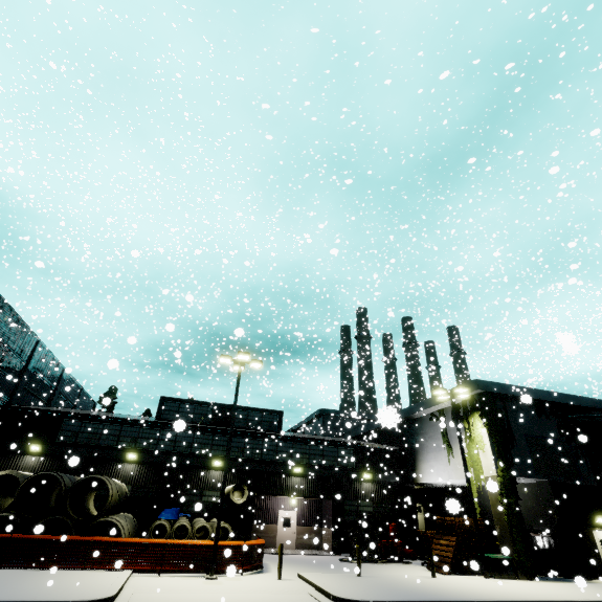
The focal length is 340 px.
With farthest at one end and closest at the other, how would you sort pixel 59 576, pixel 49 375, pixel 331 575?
pixel 49 375
pixel 331 575
pixel 59 576

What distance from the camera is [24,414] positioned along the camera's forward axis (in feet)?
73.0

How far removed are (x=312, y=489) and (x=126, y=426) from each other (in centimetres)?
1472

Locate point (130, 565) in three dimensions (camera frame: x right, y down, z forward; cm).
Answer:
(-719, 1121, 1353)

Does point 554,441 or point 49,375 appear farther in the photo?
point 49,375

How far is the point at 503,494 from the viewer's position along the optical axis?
19468 mm

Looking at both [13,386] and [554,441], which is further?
[13,386]

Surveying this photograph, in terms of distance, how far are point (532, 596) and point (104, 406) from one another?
165ft

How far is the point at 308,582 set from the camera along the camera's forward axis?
1404 centimetres

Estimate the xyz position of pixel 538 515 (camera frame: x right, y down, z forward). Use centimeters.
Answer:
(1530, 1395, 2157)

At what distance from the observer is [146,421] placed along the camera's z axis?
24.1m

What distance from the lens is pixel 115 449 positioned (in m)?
22.8

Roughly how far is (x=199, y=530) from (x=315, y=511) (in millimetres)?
9300

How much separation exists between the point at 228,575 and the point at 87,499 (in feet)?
59.1

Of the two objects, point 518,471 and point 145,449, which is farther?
point 145,449

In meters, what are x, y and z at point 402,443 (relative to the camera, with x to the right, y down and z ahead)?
(9.08, 12.91, 29.88)

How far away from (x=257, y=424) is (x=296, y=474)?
5.92 metres

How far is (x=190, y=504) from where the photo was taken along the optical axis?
74.1 ft

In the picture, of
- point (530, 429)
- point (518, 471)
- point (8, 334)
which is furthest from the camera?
point (8, 334)

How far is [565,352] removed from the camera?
12.3 ft

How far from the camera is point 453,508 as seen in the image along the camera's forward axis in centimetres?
390

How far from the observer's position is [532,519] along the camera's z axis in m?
21.9

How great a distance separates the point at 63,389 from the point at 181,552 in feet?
107
